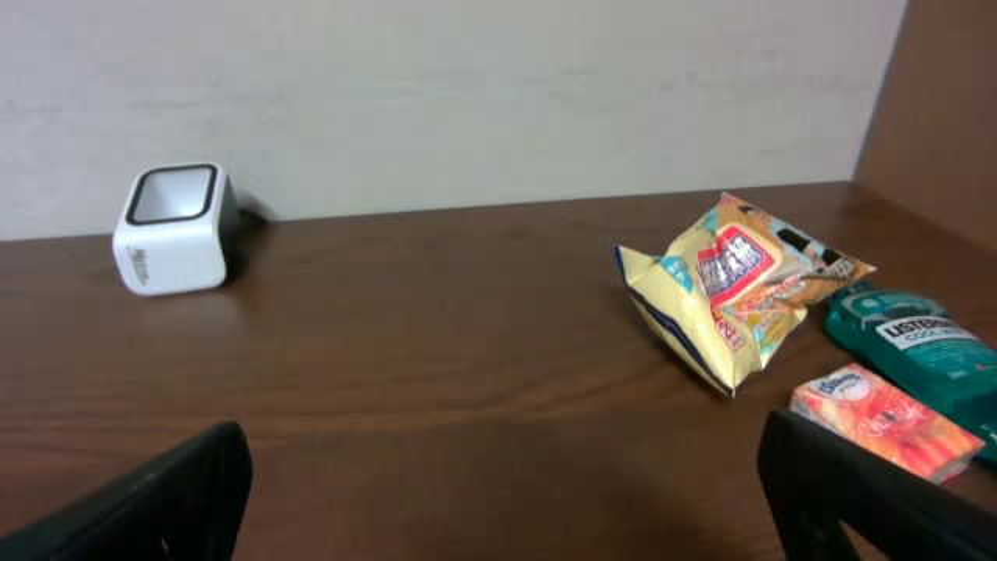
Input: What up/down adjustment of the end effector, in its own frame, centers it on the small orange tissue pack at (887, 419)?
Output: The gripper should go 11.5 cm down.
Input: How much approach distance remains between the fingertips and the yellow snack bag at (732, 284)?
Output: Approx. 27.8 cm.
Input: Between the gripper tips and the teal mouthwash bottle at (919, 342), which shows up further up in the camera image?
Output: In the camera image, the teal mouthwash bottle at (919, 342) appears further up.
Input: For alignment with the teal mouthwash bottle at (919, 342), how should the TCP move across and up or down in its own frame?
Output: Move 27.4 cm to the right and 10.0 cm down.
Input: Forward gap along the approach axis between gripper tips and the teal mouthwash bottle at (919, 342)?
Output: 20.7 cm from the fingertips.
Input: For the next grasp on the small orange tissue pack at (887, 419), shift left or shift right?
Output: Right, judging by the image.
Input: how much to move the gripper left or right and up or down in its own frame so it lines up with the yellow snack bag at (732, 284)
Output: Aligning the claw with the yellow snack bag at (732, 284) in the gripper's frame takes 18.1 cm to the right and 9.3 cm down.
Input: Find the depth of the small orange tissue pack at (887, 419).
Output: Roughly 27.7 cm from the viewpoint.
